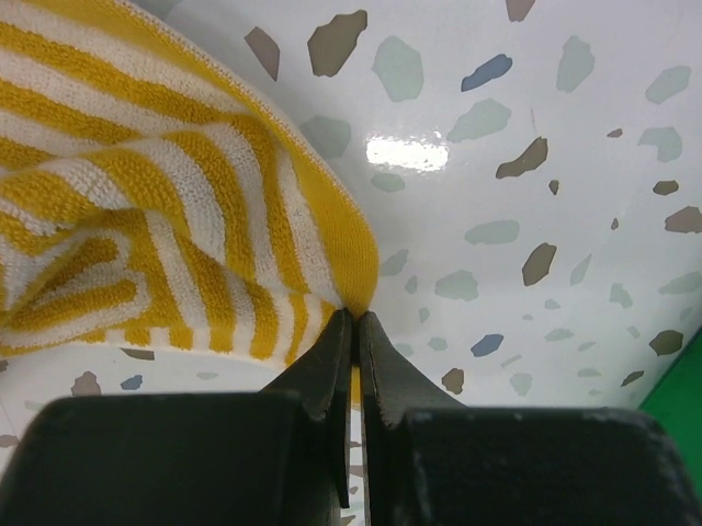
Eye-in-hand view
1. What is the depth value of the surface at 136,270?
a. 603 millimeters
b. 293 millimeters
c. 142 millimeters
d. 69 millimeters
c
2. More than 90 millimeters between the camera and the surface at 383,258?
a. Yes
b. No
a
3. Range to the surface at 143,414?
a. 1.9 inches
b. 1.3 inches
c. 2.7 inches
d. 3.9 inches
b
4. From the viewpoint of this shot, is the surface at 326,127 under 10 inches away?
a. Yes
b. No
a
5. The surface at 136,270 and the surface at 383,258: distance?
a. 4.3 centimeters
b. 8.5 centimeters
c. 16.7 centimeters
b
